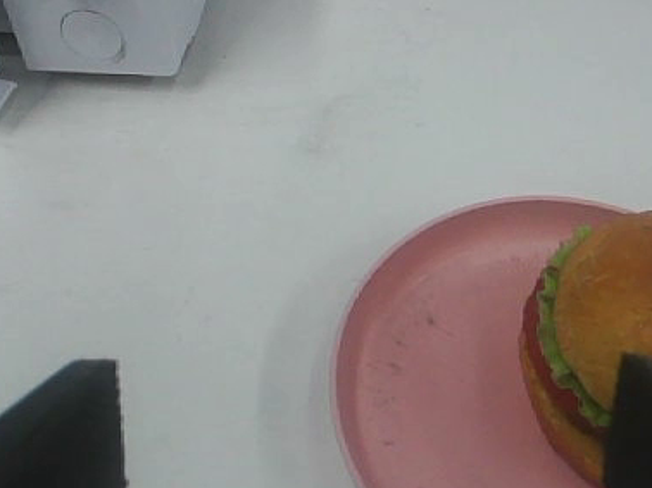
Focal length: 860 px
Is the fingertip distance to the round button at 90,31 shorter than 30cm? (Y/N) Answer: N
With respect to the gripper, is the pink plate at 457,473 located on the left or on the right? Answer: right
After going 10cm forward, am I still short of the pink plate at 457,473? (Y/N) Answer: Y
